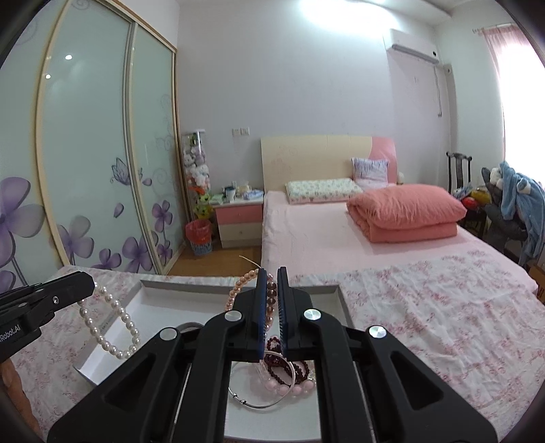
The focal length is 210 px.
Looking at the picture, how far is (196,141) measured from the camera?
1.852m

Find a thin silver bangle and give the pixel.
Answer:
[252,402]

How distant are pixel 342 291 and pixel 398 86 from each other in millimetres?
2662

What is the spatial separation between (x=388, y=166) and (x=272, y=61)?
5.487ft

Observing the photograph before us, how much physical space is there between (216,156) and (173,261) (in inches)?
45.17

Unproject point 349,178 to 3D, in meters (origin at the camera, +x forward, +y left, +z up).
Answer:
(2.075, -0.813, 0.455)

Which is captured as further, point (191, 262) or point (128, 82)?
point (191, 262)

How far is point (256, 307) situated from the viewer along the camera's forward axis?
8.2cm

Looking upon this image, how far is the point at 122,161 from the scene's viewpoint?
3.743 feet

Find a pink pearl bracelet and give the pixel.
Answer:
(238, 290)

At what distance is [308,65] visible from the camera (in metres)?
1.751

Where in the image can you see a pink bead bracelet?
[290, 388]

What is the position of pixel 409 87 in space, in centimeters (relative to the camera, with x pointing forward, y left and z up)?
(175.5, -167.6, 163.8)

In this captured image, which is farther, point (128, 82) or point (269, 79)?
point (269, 79)

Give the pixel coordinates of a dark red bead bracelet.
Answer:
(274,360)

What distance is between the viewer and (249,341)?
0.066 metres

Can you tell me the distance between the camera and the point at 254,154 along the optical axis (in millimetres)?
2092

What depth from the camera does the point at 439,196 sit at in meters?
0.967

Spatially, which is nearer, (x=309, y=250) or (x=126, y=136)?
(x=309, y=250)

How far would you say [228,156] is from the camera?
209.3cm

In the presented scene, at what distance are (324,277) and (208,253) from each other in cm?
177.3
